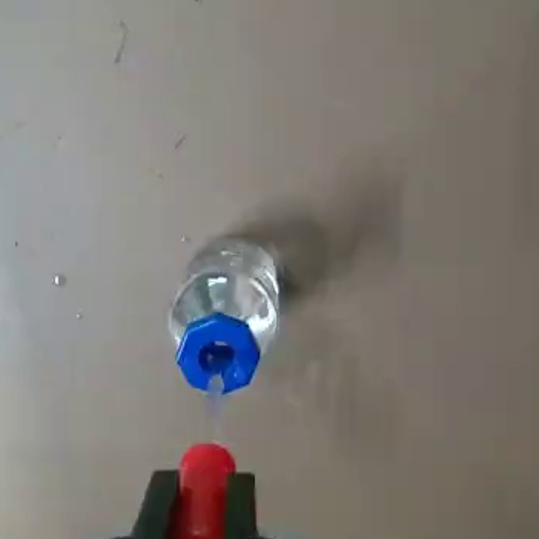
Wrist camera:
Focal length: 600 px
Input: From the fingertips, how far forward (along the gripper axis) is the blue collar (cm)? Format: JSON
Output: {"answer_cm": 11.1}
Input: How far are the fingers' ends from the red dropper (cm)? Format: JSON
Output: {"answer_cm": 1.6}
